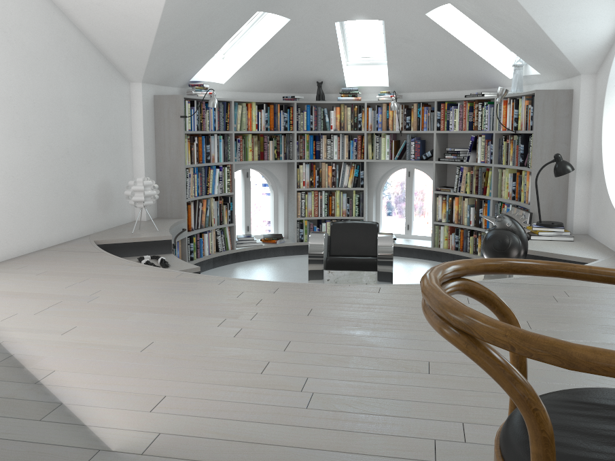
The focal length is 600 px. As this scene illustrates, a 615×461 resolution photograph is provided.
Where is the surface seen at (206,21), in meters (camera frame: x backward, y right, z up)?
(-5.74, -0.97, 2.02)

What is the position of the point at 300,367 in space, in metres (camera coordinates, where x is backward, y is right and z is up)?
(-2.50, -0.03, -0.56)

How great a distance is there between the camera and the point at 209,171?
715cm

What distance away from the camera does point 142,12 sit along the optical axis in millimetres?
5015

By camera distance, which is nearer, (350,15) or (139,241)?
(139,241)

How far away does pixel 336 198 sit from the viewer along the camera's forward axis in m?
8.16

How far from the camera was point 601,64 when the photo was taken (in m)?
5.26

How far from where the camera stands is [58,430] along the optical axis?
1.98m

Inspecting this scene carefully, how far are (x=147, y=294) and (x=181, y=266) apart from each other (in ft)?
5.02

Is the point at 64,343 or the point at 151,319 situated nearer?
the point at 64,343

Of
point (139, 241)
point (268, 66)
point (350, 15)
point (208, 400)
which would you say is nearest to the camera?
point (208, 400)

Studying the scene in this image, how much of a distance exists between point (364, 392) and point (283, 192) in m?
6.16

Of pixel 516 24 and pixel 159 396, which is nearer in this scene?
pixel 159 396

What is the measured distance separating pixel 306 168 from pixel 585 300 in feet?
16.3

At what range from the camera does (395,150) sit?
26.1 ft

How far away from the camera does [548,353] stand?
71cm

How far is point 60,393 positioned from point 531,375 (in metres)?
1.81

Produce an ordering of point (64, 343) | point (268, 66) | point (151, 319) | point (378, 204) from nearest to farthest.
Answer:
1. point (64, 343)
2. point (151, 319)
3. point (268, 66)
4. point (378, 204)

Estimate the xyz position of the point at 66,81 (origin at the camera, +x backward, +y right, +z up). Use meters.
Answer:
(-5.18, -2.10, 1.30)

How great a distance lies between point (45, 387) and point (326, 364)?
1.09 m

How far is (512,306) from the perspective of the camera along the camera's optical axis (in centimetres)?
335

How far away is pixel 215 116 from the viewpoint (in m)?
7.20

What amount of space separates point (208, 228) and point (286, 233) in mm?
1492
